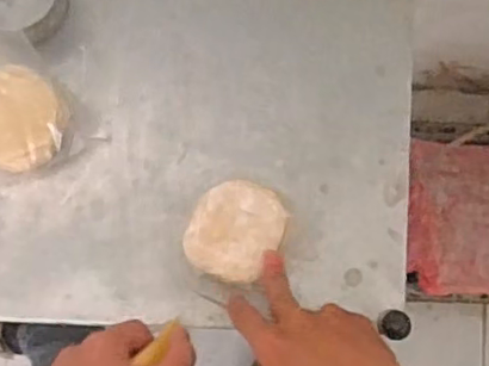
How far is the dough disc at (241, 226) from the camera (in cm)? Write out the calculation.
Edge pixels: (257, 183), (214, 278)
Actual span ~ 8.2 cm
Span in the image = sqrt((257 - 214)**2 + (278 - 183)**2) = 104 px
Focal length ~ 730 px
Distance = focal length * actual span / span in the image = 730 * 8.2 / 104 = 57.6 cm
